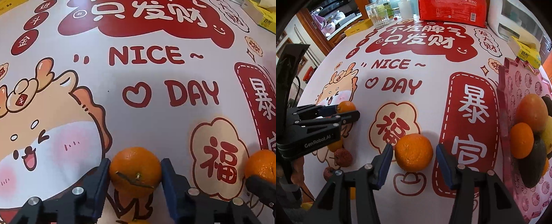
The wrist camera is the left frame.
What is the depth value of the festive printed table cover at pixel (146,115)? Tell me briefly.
Roughly 14.6 cm.
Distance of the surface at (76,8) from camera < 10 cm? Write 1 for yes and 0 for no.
0
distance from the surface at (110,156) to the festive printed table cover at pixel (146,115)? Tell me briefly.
Roughly 5.2 cm in a straight line.
